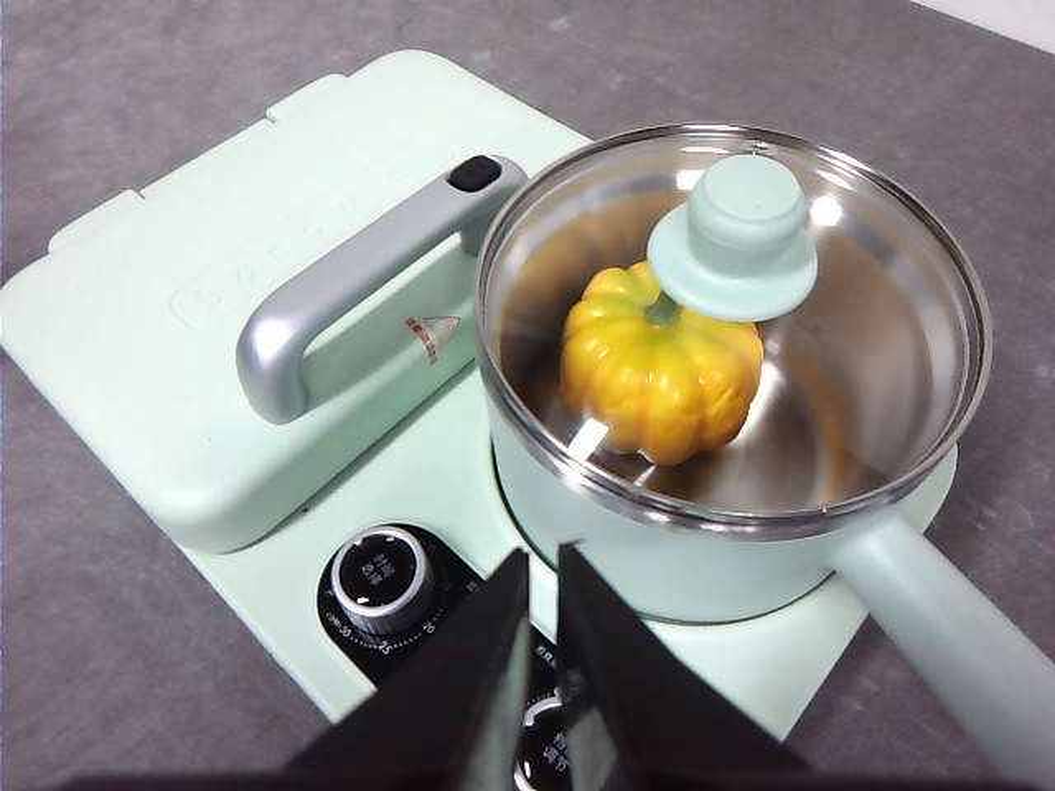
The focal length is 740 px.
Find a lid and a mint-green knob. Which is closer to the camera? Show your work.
Lid: at (862, 394), depth ≈ 26.7 cm
Mint-green knob: at (734, 256), depth ≈ 20.1 cm
Compare the depths: 20.1 < 26.7
Closer to the camera: mint-green knob
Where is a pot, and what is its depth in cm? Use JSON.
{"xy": [727, 534], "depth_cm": 19.6}
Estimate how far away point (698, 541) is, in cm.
20.3
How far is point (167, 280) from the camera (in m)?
0.317
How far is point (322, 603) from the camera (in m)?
0.270
